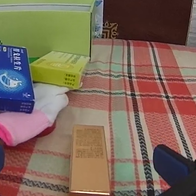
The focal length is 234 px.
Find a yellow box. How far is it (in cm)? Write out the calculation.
Pixel: (60, 70)
Endpoints: (30, 63), (83, 73)
Apparent span = sqrt((83 - 30)^2 + (73 - 63)^2) = 54 px
True span: about 6.8 cm
Distance from the camera = focal length * true span / apparent span = 234 * 6.8 / 54 = 29.5 cm
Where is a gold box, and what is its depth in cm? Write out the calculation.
Pixel: (89, 163)
Endpoints: (70, 164), (108, 167)
Apparent span = sqrt((108 - 70)^2 + (167 - 164)^2) = 38 px
True span: about 3.2 cm
Distance from the camera = focal length * true span / apparent span = 234 * 3.2 / 38 = 19.7 cm
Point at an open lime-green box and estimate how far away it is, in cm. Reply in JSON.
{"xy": [21, 28], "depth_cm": 37.8}
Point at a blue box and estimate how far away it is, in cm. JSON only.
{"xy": [6, 80], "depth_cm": 23.4}
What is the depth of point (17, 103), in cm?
22.0
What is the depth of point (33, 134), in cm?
21.4
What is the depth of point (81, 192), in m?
0.163
